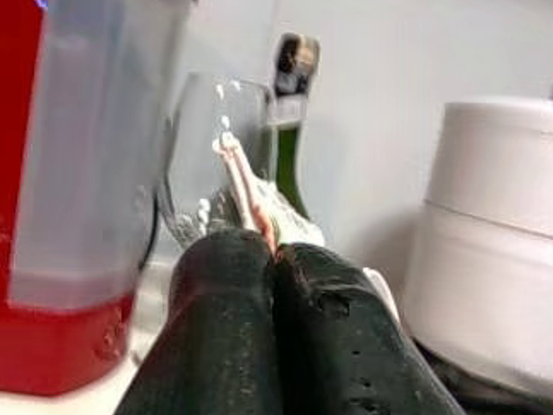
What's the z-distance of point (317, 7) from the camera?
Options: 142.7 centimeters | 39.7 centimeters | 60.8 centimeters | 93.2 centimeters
60.8 centimeters
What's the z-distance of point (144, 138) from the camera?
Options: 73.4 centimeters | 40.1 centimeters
40.1 centimeters
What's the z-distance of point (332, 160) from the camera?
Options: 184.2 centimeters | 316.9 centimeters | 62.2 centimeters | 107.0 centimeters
62.2 centimeters
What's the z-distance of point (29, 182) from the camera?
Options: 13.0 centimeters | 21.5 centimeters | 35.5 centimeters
35.5 centimeters
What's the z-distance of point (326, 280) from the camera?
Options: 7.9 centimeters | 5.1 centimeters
7.9 centimeters
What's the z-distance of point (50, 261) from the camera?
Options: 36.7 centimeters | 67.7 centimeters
36.7 centimeters
